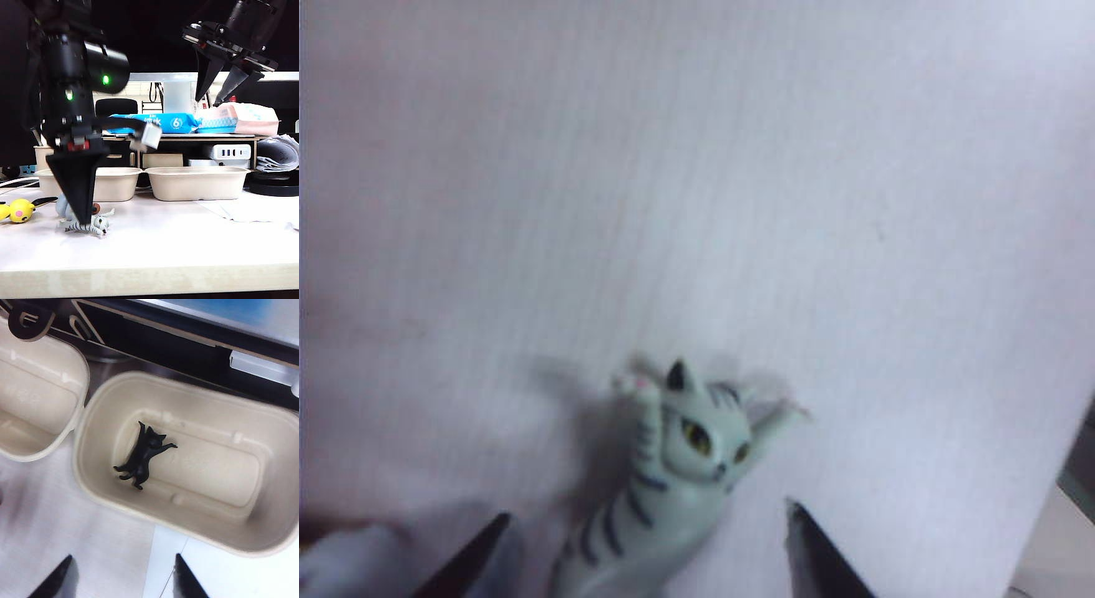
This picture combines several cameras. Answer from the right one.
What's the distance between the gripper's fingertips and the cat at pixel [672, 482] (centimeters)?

0.8 cm

